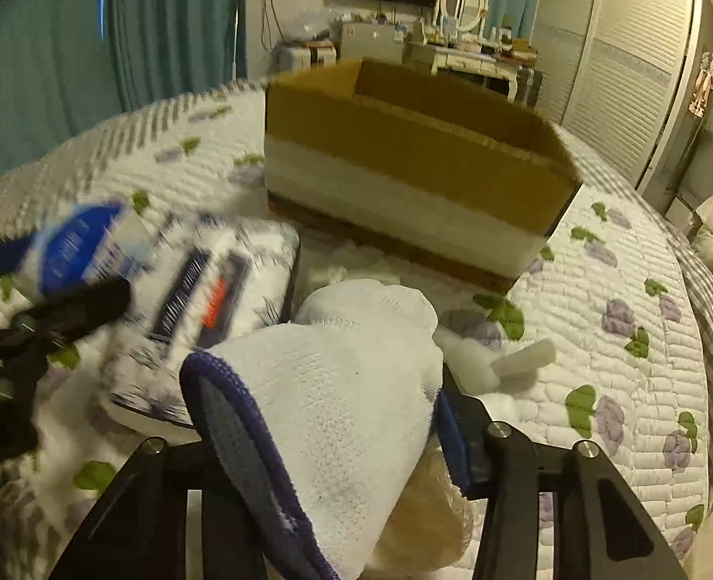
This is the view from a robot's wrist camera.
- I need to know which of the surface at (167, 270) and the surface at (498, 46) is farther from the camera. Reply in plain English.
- Comparing the surface at (167, 270) with the surface at (498, 46), the object at greater depth is the surface at (498, 46).
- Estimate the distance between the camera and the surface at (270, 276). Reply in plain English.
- Measured from the camera, the surface at (270, 276) is 15 cm away.
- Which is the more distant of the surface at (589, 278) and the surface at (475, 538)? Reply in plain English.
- When the surface at (589, 278) and the surface at (475, 538) are compared by camera distance, the farther is the surface at (589, 278).
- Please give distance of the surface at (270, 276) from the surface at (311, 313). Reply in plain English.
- The distance of the surface at (270, 276) from the surface at (311, 313) is about 5 cm.
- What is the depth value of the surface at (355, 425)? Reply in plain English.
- The estimated depth of the surface at (355, 425) from the camera is 6 cm.
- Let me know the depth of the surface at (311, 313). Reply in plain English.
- From the viewpoint of this photo, the surface at (311, 313) is 11 cm away.
